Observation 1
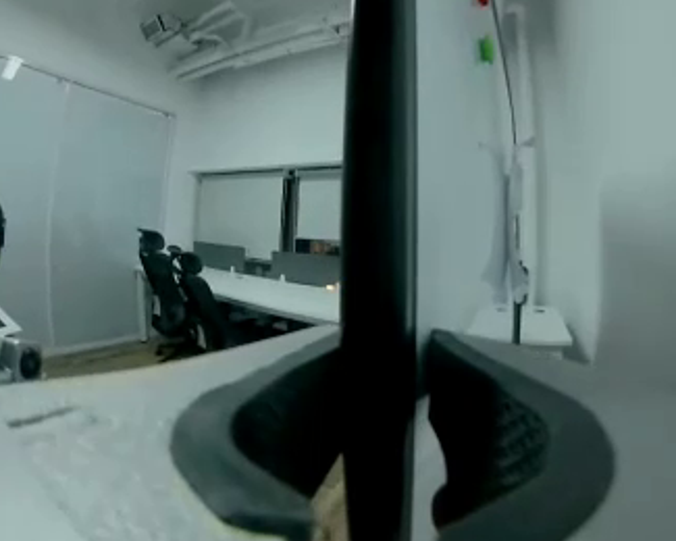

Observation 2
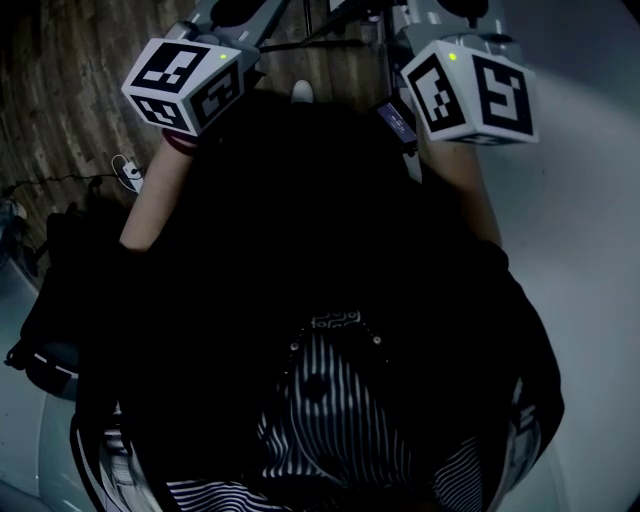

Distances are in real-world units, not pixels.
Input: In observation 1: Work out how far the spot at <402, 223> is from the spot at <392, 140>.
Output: About 23 mm
